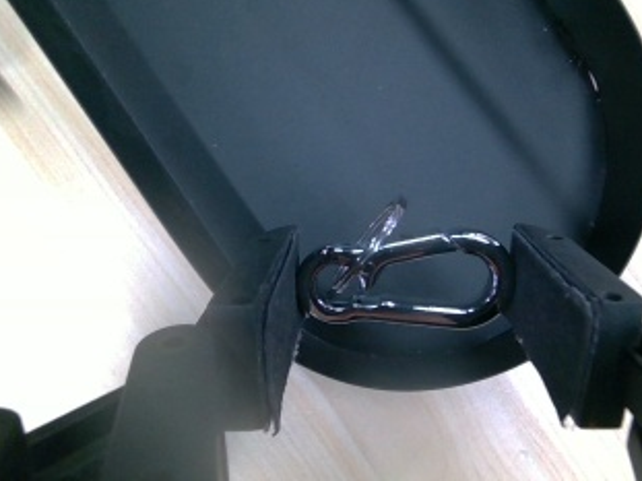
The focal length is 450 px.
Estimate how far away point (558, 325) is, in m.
0.079
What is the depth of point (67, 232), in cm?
16.6
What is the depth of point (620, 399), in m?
0.072
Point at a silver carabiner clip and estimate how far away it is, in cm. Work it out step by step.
Position in the image: (360, 259)
Edge pixels: (307, 259), (511, 269)
Size in pixels = sqrt((511 - 307)^2 + (269 - 259)^2) = 204 px
Real size: about 4.4 cm
Distance = focal length * real size / size in pixels = 450 * 4.4 / 204 = 9.7 cm
